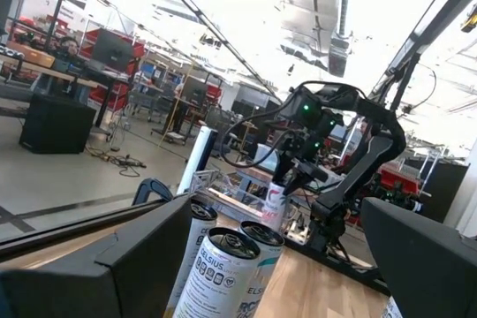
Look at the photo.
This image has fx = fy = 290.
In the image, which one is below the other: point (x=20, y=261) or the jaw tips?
Point (x=20, y=261).
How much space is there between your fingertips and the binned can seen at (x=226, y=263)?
16.6 cm.
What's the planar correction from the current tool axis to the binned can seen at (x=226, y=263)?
Left: 3.6 cm, then down: 11.7 cm.
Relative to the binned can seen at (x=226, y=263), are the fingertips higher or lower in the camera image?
Higher.
